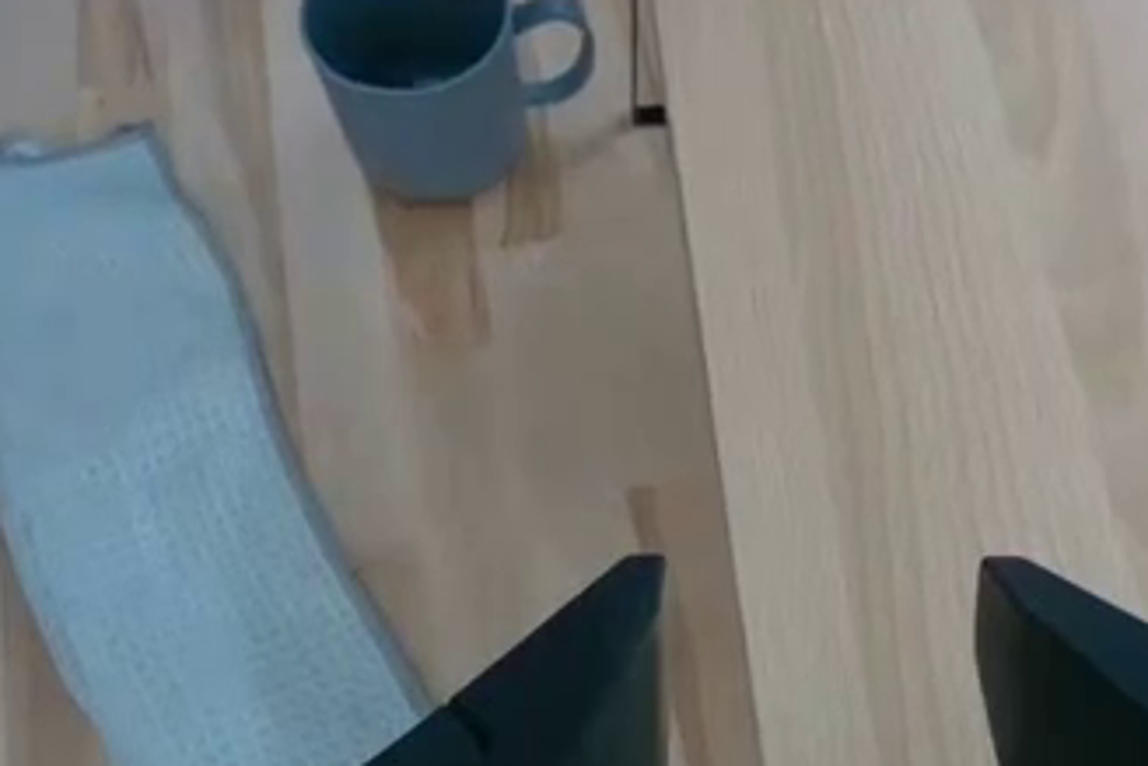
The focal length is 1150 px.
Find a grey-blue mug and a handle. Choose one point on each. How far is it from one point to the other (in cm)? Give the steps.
Grey-blue mug: at (411, 40), depth ≈ 51.1 cm
Handle: at (551, 8), depth ≈ 50.6 cm
Gap across the image ≈ 6.5 cm
Depth gap = 51.1 - 50.6 = 0.5 cm
Distance = √(gap across the image² + depth gap²) = √(6.5² + 0.5²) = 6.5 cm
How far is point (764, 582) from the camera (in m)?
0.328
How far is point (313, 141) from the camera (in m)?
0.549
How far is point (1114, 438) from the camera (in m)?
0.353
